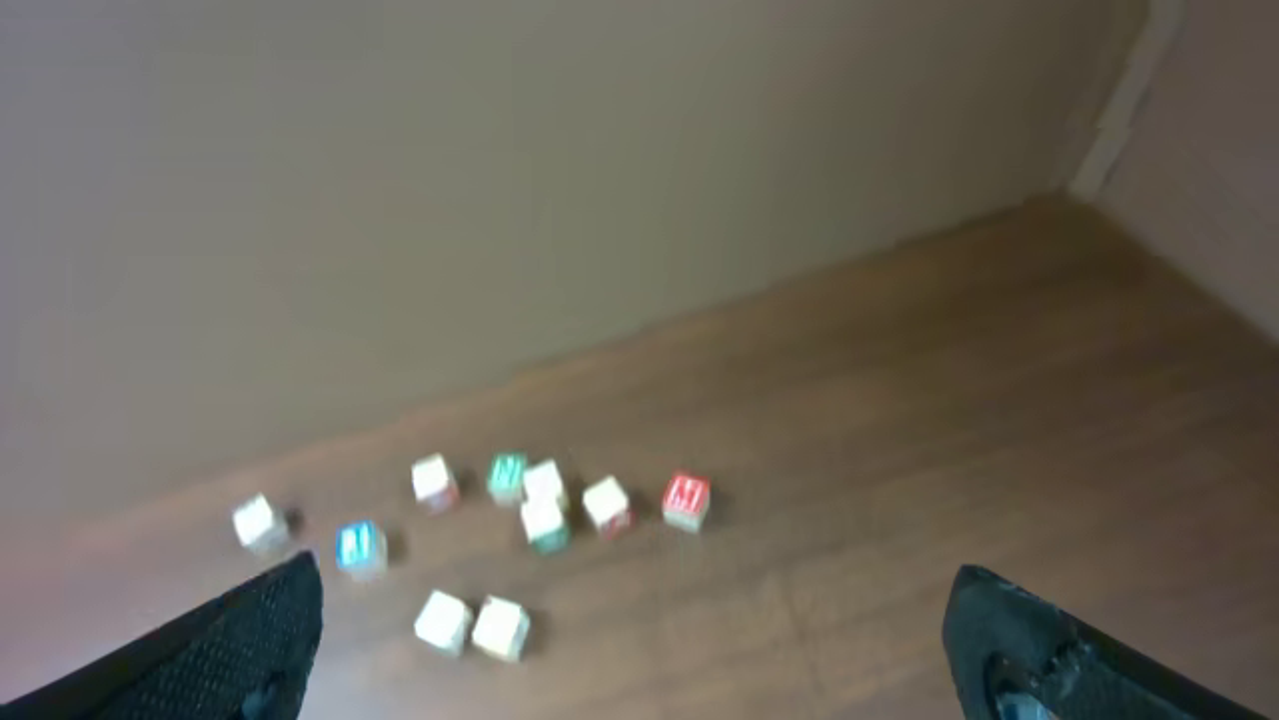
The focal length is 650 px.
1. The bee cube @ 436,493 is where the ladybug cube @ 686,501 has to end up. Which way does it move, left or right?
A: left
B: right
A: left
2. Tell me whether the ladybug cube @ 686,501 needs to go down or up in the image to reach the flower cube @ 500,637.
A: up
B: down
B: down
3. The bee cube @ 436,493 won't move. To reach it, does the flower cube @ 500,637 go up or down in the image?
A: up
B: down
A: up
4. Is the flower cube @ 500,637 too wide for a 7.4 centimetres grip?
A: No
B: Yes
A: No
